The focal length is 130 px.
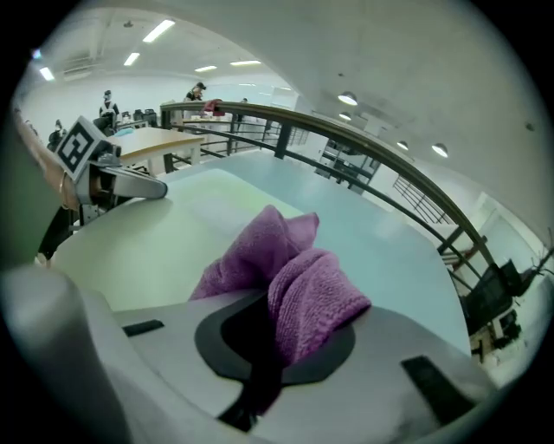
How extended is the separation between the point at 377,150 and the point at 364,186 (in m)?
0.23

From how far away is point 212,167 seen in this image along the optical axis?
1.376 feet

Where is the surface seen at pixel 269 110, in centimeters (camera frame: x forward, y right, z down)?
(64.5, -3.6, -64.6)

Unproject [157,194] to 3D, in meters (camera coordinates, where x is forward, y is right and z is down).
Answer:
(0.152, -0.175, -0.037)

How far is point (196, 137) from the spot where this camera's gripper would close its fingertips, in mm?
1094

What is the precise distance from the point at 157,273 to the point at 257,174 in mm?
430

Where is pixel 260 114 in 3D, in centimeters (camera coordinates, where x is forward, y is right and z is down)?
(68.5, -9.1, -65.0)

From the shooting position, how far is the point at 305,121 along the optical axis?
0.60 m

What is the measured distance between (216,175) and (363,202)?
1.952 ft

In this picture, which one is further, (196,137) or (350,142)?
(196,137)

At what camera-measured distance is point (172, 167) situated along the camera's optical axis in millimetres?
1339

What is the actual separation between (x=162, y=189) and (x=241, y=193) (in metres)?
0.13

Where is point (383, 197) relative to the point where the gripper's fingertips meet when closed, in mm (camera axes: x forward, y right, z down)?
(544, 650, -186)

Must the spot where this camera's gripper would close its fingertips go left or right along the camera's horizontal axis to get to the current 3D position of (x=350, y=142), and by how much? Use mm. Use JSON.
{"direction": "right", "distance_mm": 397}

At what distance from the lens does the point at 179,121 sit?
3.701 ft

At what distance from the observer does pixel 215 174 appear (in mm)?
247

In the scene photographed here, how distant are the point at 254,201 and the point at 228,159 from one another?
1.366 feet

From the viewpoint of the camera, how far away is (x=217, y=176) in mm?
244

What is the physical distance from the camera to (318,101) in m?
4.18

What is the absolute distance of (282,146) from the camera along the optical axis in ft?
2.38

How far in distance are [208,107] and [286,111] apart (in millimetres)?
594

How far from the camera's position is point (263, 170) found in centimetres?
50.8
